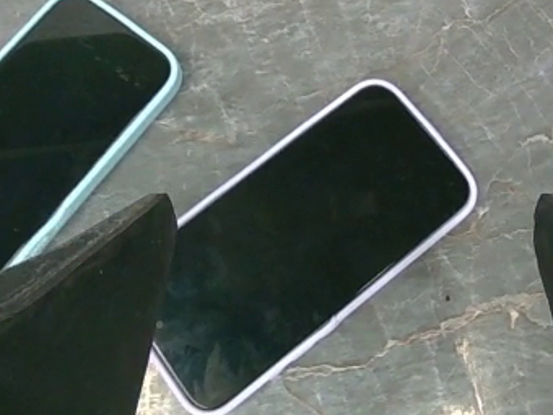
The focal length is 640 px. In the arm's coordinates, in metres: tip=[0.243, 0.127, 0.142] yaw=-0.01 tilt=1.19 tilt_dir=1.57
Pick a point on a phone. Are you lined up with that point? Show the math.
Phone: at (15, 153)
Going straight down, the gripper lands at: (362, 266)
Gap right in the image: about -0.153 m
Gap up in the image: about 0.049 m
Image right, in the arm's axes = (cos(yaw), sin(yaw)) = (cos(-0.01), sin(-0.01)) = (1.000, -0.010)
Image up, in the arm's axes = (-sin(yaw), cos(yaw)) = (0.010, 1.000)
Move = gap right * image right + gap up * image up = -0.153 * (1.000, -0.010) + 0.049 * (0.010, 1.000) = (-0.153, 0.051) m
Target = tip + move = (0.243, 0.127) + (-0.153, 0.051) = (0.090, 0.178) m
Distance to move = sqrt((-0.153)^2 + 0.051^2) = 0.161 m
Lined up (within 0.02 m)? 0.161 >= 0.02, so no
